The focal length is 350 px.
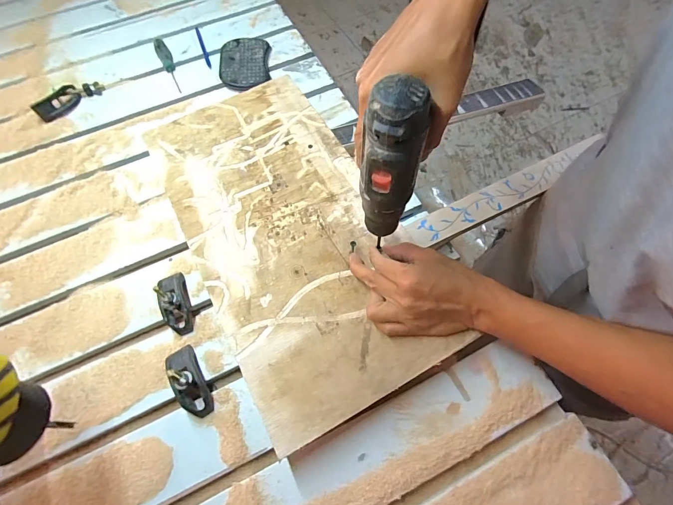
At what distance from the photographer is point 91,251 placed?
52.6cm

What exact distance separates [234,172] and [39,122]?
0.42m

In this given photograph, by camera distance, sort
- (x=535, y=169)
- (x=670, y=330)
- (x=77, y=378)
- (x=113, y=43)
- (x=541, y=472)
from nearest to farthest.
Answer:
1. (x=670, y=330)
2. (x=541, y=472)
3. (x=77, y=378)
4. (x=535, y=169)
5. (x=113, y=43)

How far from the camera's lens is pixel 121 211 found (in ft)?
1.82

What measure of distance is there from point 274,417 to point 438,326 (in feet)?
0.67

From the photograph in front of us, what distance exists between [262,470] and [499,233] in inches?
22.75

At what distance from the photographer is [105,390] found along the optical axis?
43.7 cm

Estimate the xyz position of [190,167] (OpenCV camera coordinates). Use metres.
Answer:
(-0.217, -0.127, 0.525)

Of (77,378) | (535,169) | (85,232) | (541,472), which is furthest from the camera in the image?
(535,169)

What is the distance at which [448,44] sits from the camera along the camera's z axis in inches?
10.32

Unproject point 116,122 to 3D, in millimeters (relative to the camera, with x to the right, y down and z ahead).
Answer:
(-402, -239, 646)

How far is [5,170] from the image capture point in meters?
0.59

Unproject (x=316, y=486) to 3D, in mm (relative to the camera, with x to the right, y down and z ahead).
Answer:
(-23, 256, 388)

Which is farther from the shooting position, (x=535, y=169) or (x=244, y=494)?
(x=535, y=169)

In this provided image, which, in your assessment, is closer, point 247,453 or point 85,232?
point 247,453

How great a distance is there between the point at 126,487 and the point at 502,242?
0.69 metres

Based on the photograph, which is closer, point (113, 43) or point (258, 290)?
point (258, 290)

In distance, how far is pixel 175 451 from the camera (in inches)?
15.98

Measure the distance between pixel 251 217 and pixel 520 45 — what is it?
2.03 meters

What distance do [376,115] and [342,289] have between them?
233 mm

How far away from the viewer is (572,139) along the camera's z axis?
159.4 cm

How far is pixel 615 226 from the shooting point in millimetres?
295

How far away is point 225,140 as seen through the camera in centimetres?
54.3
